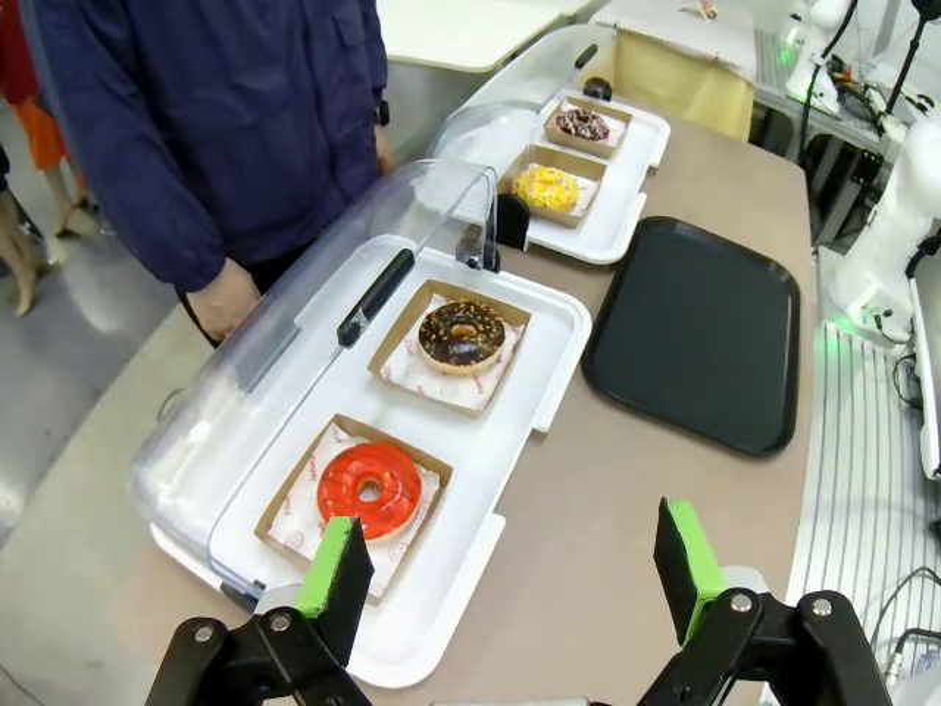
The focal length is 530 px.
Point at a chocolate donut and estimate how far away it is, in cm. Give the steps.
Position in the image: (462, 334)
Endpoints: (419, 337), (505, 337)
Apparent size = 505 − 419 = 86 px
True size ≈ 9.2 cm
Distance from the camera = focal length × true size / apparent size = 530 × 9.2 / 86 = 56.7 cm
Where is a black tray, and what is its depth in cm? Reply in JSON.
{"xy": [694, 346], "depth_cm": 61.2}
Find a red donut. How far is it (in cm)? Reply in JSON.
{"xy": [380, 469], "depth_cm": 47.5}
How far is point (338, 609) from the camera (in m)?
0.112
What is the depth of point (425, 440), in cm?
52.9
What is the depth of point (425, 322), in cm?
58.1
